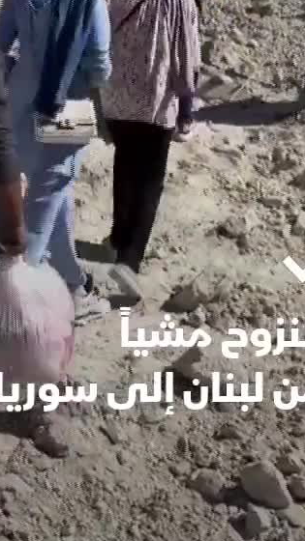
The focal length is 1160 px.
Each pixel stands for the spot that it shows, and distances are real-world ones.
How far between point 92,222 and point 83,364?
3.64ft

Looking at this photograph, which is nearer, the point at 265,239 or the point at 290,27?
the point at 265,239

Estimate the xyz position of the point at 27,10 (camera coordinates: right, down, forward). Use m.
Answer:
(-0.43, -0.90, 3.93)

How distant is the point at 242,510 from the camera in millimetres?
3773

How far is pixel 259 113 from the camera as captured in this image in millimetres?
6719

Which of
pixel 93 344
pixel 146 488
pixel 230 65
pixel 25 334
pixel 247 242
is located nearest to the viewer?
pixel 25 334

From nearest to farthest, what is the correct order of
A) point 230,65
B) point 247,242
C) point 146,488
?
point 146,488 → point 247,242 → point 230,65

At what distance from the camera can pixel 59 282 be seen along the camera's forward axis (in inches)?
131

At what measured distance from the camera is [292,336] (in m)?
4.86

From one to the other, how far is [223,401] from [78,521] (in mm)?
886

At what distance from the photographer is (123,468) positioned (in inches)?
155

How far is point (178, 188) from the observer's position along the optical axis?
573 cm

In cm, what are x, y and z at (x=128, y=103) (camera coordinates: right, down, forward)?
(-9, -65, 447)

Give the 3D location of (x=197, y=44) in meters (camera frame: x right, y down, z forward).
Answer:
(0.18, -0.89, 4.50)

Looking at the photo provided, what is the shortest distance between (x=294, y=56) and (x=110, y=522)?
4839mm

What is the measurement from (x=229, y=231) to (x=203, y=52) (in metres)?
2.43

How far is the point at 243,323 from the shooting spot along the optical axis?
487cm

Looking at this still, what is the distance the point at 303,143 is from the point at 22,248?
3.45 meters

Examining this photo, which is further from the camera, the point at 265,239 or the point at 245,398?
the point at 265,239

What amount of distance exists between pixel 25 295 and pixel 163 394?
1292mm

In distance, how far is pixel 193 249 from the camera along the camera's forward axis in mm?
5318

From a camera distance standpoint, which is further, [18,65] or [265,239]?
[265,239]

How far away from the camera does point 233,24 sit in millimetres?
8198
